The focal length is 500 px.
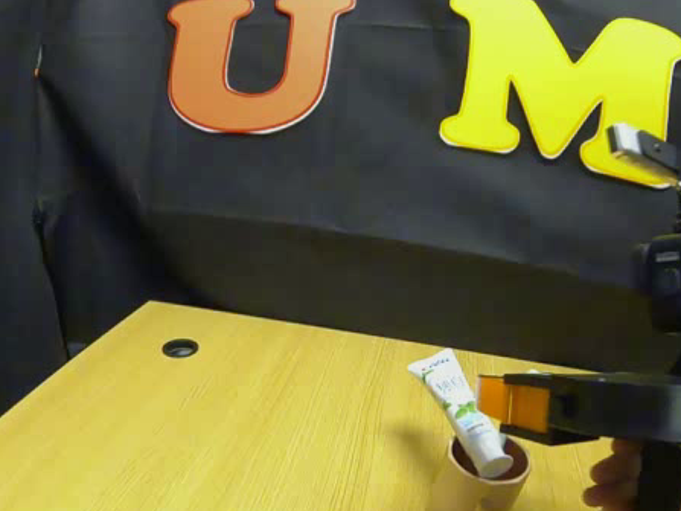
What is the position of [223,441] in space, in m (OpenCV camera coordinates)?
(-0.126, 0.219, 0.467)

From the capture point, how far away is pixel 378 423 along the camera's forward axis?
53.0cm

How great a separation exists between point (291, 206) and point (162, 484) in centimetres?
46.9

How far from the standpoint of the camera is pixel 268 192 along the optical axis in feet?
2.35

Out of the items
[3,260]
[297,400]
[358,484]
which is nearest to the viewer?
[358,484]

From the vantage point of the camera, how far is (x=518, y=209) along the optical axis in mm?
660

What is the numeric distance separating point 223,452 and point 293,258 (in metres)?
0.37

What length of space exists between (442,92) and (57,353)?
0.80 metres

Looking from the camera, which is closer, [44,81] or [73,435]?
[73,435]

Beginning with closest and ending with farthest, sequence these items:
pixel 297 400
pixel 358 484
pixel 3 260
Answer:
pixel 358 484 → pixel 297 400 → pixel 3 260

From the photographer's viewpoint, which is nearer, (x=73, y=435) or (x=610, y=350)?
(x=73, y=435)

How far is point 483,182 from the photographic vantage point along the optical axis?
0.66 metres

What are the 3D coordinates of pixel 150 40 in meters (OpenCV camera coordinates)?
(-0.296, -0.417, 0.685)

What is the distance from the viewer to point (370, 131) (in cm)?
68.1

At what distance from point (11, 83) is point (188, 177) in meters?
0.37

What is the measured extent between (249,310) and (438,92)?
18.96 inches

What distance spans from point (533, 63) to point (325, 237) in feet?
1.40

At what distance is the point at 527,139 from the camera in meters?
0.64

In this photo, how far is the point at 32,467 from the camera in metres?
0.38

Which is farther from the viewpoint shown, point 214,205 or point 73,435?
point 214,205

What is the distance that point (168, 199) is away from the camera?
2.420ft

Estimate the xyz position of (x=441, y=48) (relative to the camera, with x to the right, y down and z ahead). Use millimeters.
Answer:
(141, -347, 639)

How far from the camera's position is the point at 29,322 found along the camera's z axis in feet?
2.34
